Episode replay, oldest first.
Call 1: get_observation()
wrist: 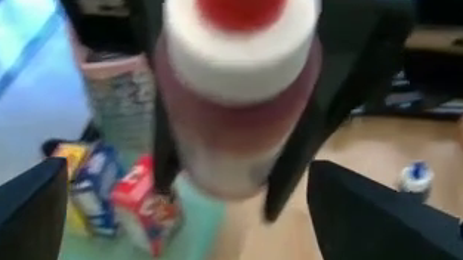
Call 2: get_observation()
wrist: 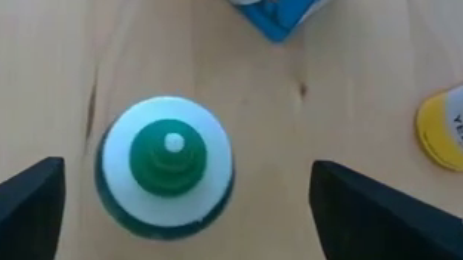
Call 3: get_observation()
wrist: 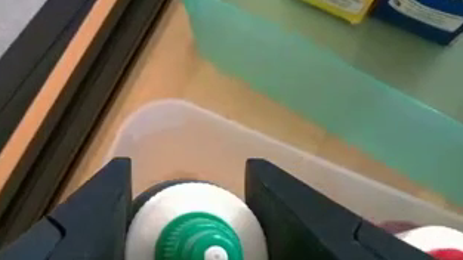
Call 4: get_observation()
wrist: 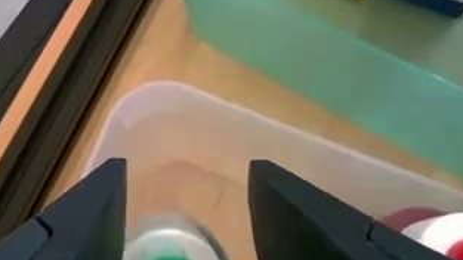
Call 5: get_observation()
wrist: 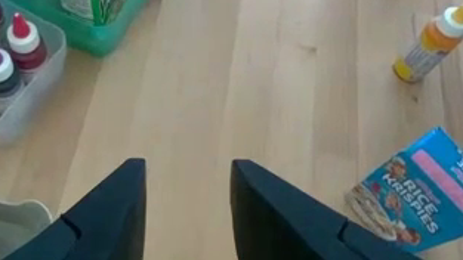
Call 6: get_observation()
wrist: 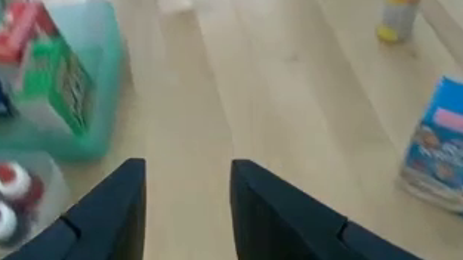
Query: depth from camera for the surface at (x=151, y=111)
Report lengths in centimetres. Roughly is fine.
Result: 53 centimeters
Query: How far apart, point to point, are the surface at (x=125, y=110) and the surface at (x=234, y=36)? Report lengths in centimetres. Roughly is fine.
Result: 16 centimeters
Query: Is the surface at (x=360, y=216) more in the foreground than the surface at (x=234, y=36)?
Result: yep
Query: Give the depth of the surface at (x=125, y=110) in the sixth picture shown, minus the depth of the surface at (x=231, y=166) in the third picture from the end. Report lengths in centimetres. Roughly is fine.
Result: 33 centimeters
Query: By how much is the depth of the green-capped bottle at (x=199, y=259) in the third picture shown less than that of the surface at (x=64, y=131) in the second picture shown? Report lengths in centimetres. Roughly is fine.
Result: 10 centimeters
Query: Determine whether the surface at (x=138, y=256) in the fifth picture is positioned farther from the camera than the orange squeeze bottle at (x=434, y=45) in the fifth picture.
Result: nope
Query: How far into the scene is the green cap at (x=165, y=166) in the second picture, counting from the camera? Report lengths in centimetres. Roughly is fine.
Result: 9 centimeters
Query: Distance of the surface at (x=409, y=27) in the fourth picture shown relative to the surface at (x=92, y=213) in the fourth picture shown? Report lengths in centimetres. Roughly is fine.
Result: 21 centimeters
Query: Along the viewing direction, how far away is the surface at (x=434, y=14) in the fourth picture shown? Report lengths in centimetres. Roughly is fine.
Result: 25 centimeters
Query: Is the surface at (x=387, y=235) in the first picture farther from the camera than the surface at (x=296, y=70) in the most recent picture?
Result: nope
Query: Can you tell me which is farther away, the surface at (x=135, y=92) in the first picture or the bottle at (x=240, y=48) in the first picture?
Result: the surface at (x=135, y=92) in the first picture
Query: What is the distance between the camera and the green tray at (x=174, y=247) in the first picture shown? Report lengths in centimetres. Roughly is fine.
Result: 66 centimeters
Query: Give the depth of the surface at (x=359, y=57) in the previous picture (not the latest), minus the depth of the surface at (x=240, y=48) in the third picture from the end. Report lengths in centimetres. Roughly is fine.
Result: 37 centimeters
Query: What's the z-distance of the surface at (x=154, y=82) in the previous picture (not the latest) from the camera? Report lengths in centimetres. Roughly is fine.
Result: 51 centimeters
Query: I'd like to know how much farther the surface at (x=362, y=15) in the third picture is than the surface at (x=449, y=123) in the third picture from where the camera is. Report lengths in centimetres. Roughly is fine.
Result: 7 centimeters
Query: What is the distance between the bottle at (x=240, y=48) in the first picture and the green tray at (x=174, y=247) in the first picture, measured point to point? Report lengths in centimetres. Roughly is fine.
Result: 60 centimeters
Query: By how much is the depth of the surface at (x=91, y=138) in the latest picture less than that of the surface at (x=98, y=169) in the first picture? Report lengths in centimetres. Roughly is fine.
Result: 13 centimeters
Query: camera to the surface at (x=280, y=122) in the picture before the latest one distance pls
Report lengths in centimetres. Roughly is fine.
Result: 52 centimeters
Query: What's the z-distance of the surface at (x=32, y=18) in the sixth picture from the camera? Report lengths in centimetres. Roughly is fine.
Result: 46 centimeters
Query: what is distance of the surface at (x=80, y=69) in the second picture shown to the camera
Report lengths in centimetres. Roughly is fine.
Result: 19 centimeters
